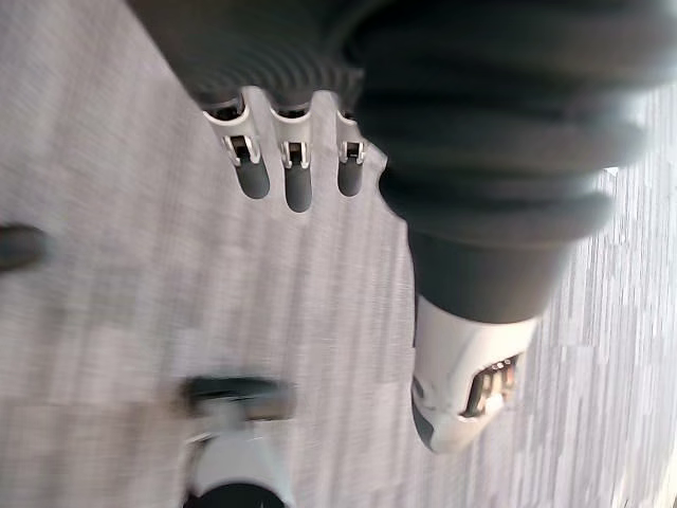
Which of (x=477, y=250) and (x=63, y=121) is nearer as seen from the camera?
(x=477, y=250)

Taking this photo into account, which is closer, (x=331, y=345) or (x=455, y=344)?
(x=455, y=344)

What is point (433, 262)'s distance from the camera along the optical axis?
0.250ft

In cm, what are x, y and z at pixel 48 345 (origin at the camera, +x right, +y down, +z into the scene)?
(-44.6, 12.4, 47.8)

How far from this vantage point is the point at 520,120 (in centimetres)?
5.2

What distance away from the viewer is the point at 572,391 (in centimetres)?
116.9

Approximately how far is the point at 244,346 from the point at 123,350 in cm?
19.2

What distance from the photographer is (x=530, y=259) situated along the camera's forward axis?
0.220ft

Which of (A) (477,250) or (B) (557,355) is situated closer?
(A) (477,250)

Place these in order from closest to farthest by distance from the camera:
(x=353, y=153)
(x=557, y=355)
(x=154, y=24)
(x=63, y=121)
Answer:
(x=154, y=24), (x=353, y=153), (x=63, y=121), (x=557, y=355)

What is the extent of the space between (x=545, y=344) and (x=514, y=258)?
4.050ft

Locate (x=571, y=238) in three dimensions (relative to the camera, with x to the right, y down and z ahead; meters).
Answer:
(0.045, -0.005, 0.065)

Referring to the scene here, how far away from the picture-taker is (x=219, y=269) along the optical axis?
23.28 inches

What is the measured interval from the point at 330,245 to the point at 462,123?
0.653 meters

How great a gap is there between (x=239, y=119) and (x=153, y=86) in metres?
0.547

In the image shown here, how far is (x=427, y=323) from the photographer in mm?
88

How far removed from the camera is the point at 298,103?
5.09 inches

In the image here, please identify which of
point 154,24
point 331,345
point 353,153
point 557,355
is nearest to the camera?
point 154,24

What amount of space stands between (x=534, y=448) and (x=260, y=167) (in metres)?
1.292

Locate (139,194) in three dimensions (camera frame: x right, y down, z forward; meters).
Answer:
(-0.341, -0.112, 0.529)

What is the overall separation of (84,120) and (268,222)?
1.039ft

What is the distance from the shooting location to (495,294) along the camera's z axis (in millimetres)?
73

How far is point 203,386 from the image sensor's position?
0.572 meters
